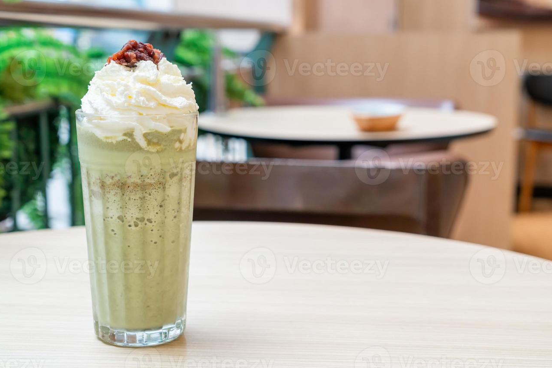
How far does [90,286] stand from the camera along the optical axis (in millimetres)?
651

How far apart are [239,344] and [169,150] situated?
0.60ft

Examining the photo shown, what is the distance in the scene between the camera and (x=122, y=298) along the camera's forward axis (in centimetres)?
60

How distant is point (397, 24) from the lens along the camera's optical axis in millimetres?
4205

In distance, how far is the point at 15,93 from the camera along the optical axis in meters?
1.66

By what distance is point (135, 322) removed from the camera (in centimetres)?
60

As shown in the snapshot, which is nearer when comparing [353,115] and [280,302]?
[280,302]

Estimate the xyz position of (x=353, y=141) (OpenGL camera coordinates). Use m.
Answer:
(0.23, 0.13, -1.97)

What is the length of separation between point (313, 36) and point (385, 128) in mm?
1685

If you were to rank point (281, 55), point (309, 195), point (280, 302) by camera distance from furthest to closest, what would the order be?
point (281, 55) > point (309, 195) > point (280, 302)

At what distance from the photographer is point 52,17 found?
59.1 inches

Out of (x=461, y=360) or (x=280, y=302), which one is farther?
(x=280, y=302)

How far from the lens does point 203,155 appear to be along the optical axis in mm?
2818

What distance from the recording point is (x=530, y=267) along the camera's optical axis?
0.82 m

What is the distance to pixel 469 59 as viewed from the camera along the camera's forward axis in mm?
3629

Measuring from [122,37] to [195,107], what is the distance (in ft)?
6.48

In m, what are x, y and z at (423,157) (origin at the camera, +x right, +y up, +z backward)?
(0.53, 0.10, -2.41)

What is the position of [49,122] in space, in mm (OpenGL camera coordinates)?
(-634, 172, -1882)

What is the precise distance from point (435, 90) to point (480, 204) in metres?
0.68

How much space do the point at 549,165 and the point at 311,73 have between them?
109 inches

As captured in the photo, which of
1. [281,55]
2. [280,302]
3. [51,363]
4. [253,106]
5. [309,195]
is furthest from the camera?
[281,55]

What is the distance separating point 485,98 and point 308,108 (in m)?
1.25

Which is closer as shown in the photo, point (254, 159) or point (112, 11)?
point (254, 159)
